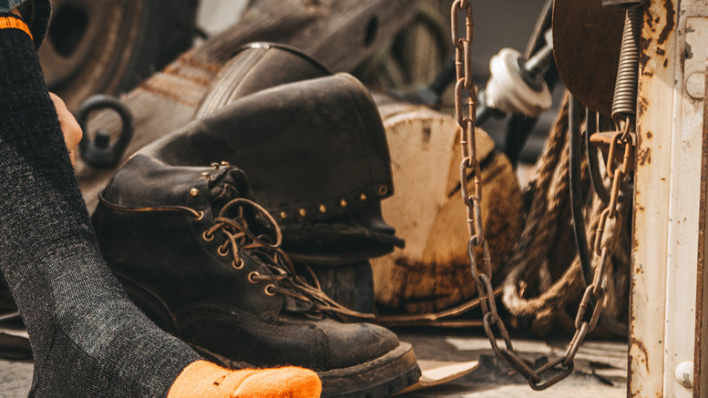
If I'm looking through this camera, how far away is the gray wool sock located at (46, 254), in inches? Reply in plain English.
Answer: Along the camera's viewing axis, the gray wool sock located at (46, 254) is 51.3 in out.
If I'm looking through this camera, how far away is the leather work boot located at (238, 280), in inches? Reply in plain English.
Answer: Along the camera's viewing axis, the leather work boot located at (238, 280) is 59.7 in out.
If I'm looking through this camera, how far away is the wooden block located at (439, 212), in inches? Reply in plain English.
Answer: Along the camera's viewing axis, the wooden block located at (439, 212) is 78.1 in out.
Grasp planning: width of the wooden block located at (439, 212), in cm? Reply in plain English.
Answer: The physical width of the wooden block located at (439, 212) comes out to 16.6 cm.
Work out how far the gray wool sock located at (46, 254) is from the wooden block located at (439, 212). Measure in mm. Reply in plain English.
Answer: The Euclidean distance from the gray wool sock located at (46, 254) to the wooden block located at (439, 212) measures 798 mm.
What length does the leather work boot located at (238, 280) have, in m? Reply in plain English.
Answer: The longest visible dimension of the leather work boot located at (238, 280) is 0.325 m.
